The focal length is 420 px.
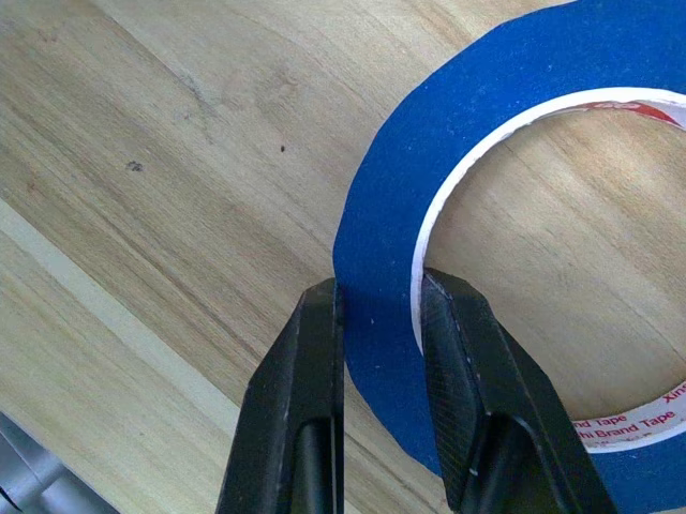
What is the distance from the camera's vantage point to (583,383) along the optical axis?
0.107 m

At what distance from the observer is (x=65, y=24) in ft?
0.350

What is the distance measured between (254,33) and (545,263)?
9.1cm

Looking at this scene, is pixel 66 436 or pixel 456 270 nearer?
pixel 456 270

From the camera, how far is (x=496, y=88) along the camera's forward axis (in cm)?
8.9

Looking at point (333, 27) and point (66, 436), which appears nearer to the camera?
point (333, 27)

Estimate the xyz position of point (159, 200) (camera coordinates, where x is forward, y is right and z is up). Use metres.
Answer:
(0.113, -0.048, 0.015)

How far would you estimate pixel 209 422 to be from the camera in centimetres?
12.3

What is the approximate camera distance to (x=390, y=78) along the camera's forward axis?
0.102 metres

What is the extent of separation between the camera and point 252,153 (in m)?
0.109

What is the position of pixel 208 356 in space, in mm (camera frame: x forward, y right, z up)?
(119, -36, -28)

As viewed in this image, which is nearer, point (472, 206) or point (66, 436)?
point (472, 206)

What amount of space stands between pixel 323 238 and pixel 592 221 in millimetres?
66

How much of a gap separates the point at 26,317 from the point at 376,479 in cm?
11.3

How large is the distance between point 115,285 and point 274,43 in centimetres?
7.9

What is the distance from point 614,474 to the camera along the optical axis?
0.096 metres

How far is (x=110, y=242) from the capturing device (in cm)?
11.7

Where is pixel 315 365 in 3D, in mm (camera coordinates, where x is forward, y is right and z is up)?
(67, -3, -17)

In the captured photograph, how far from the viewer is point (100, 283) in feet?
0.393

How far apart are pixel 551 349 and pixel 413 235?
0.163 feet

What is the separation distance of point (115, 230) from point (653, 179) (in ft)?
0.449
